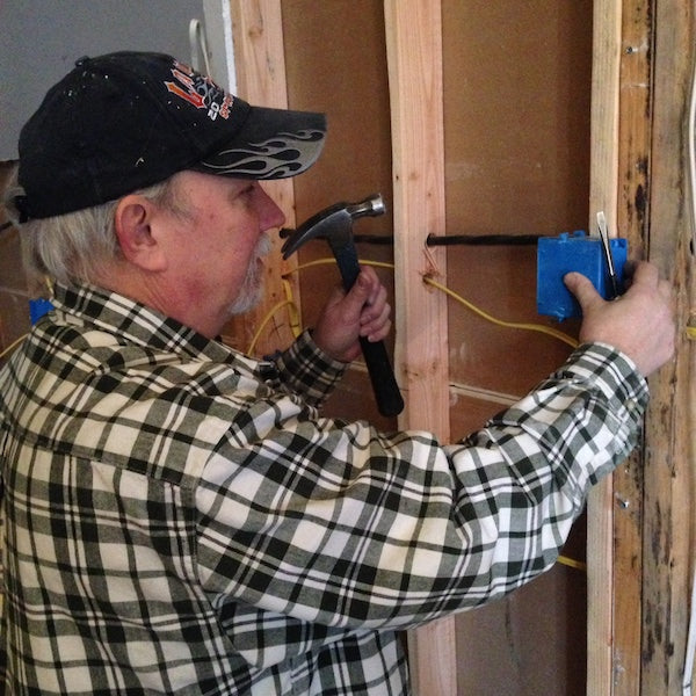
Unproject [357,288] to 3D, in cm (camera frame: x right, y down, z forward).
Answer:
(2, -10, 118)

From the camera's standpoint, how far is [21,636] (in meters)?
0.81

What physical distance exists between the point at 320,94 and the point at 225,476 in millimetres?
922

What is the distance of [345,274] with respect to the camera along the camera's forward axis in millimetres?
1164

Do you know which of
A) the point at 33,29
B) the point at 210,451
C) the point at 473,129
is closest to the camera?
the point at 210,451

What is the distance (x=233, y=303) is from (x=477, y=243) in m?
0.39

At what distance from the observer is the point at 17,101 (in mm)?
2305

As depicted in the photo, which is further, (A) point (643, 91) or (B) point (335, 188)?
(B) point (335, 188)

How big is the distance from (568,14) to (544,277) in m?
0.35

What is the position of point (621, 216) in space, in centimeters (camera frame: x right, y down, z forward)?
(33, -16, 90)

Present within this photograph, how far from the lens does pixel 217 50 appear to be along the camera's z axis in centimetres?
149

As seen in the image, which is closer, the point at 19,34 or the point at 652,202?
the point at 652,202

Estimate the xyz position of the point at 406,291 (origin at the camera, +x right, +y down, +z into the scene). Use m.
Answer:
(0.09, -0.09, 1.18)

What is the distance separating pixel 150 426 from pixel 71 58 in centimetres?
175

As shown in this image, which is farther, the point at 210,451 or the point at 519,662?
the point at 519,662

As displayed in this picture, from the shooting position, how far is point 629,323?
800mm

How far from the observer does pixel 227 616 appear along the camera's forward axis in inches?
28.7

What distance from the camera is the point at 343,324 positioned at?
122cm

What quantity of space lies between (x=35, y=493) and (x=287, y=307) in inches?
32.6

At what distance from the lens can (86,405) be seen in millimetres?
744

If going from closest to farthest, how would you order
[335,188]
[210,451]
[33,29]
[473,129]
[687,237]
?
[210,451] < [687,237] < [473,129] < [335,188] < [33,29]

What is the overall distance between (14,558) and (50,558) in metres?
0.09

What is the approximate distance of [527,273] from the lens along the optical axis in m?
1.07
